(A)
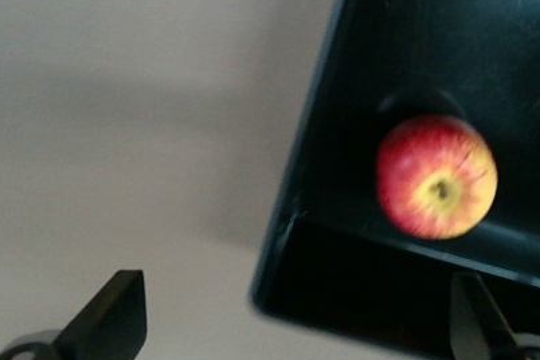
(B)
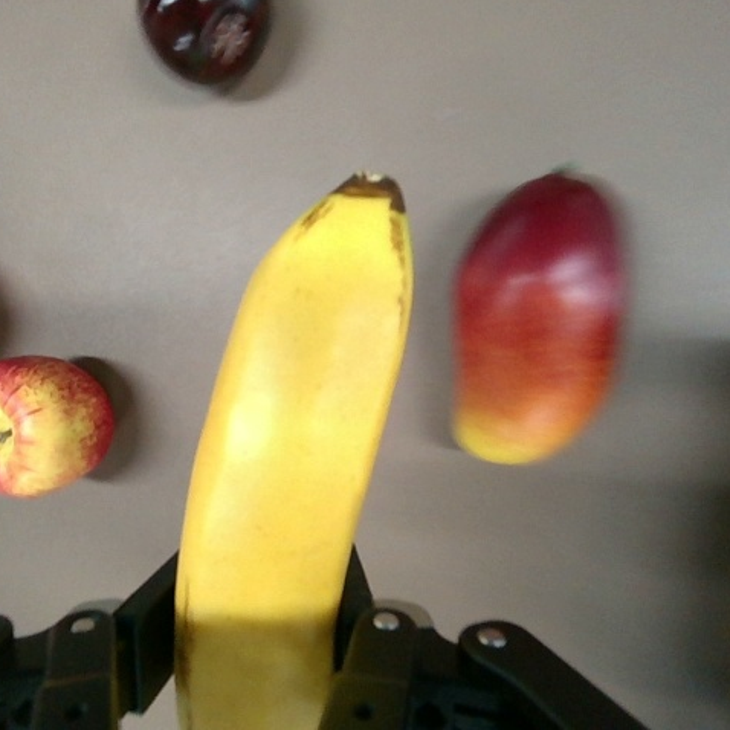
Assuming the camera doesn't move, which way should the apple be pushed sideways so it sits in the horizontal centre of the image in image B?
Right.
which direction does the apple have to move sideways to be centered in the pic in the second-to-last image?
Left.
